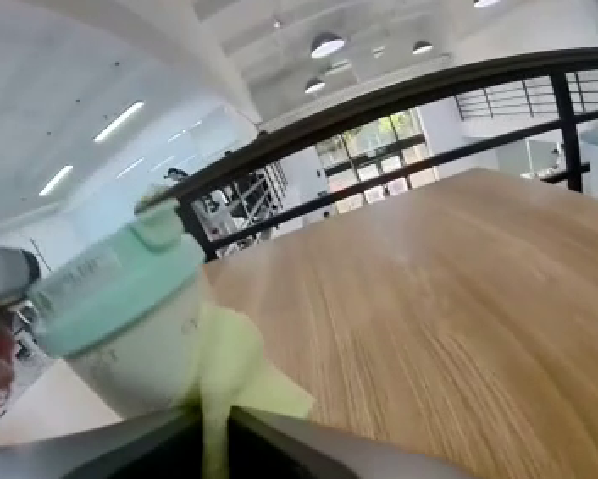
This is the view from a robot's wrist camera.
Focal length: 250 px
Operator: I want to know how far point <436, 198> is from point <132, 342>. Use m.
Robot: 0.619 m
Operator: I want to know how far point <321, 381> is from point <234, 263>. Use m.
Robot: 0.462 m
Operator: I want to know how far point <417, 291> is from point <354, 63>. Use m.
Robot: 7.381 m
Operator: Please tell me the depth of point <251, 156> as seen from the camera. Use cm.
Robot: 74.2 cm
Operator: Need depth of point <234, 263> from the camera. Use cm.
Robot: 63.9 cm
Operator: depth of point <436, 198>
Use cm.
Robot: 56.3 cm
